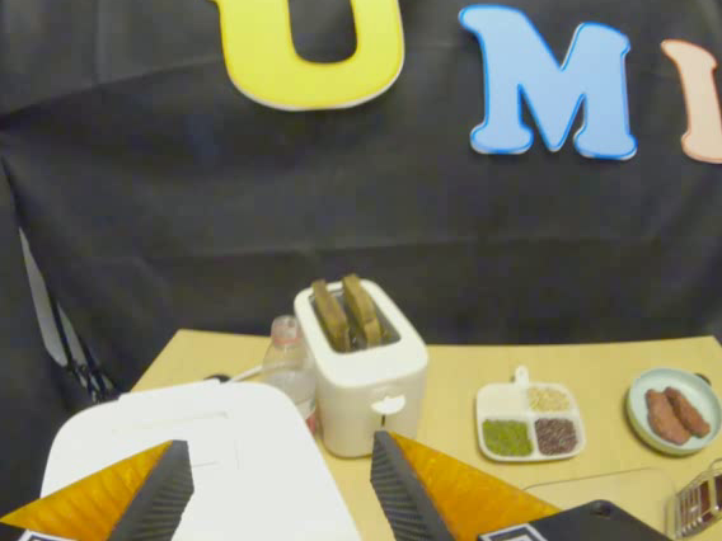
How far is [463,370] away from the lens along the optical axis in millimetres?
698

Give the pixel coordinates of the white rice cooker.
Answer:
(237, 520)

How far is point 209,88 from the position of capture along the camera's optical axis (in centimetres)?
58.1

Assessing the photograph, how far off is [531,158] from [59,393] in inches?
46.32

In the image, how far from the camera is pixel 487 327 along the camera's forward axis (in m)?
0.817

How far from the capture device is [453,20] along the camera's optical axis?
1.806 feet

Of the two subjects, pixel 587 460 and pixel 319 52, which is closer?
pixel 587 460

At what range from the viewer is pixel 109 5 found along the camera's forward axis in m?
0.482

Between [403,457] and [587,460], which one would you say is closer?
[403,457]

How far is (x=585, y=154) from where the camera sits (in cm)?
64.1

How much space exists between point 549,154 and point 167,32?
2.324ft

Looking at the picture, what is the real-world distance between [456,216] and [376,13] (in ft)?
1.375

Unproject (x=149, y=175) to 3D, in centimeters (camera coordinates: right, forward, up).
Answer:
(-37.4, 63.9, 19.8)

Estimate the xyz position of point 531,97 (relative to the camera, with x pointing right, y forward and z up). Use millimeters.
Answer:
(313, 604, 331)

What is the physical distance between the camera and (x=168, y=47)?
1.768ft

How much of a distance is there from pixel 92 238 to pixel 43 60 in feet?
1.454

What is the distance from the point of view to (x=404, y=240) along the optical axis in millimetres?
726
